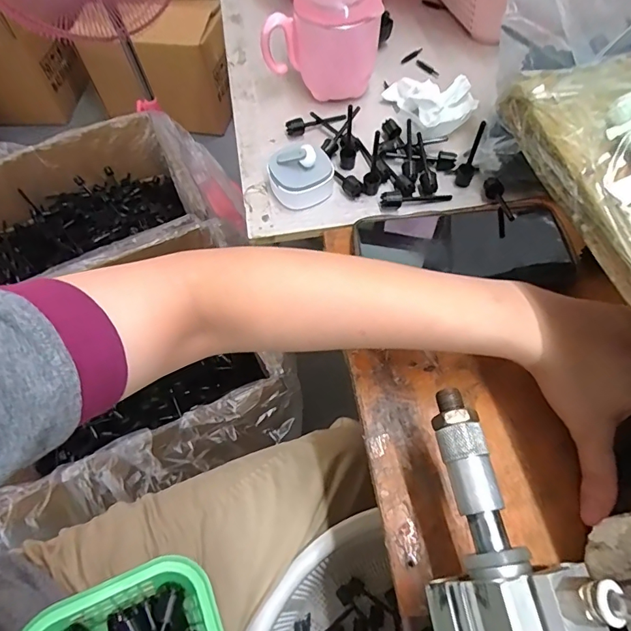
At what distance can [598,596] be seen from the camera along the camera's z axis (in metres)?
0.159

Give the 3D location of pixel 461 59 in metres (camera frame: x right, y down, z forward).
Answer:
(0.167, -0.292, 0.499)

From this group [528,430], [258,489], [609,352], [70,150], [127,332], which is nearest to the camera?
[127,332]

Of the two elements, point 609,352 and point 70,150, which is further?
point 70,150

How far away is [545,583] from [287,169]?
0.330 m

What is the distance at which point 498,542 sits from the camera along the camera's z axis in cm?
20.2

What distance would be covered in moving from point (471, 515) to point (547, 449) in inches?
4.24

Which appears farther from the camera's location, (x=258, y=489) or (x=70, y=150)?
(x=70, y=150)

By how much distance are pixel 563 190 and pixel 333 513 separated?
1.157 feet

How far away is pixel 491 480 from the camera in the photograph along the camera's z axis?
8.37 inches

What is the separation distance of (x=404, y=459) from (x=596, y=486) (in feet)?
0.362

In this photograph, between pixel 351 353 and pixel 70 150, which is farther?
pixel 70 150

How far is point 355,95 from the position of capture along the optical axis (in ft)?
1.484

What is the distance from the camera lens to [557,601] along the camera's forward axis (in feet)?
0.556

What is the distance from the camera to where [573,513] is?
0.871ft

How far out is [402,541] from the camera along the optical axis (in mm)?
265

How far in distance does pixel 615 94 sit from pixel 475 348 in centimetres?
14.9

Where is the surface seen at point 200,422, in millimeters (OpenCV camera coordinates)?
(-148, 138, 564)

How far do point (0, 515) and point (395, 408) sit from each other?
0.517 meters

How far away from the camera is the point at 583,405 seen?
25.4 cm

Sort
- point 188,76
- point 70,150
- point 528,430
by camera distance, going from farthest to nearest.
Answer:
point 188,76 > point 70,150 > point 528,430

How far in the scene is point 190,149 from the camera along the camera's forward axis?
96.1 cm

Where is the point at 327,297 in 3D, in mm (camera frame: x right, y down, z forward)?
(6, -10, 240)
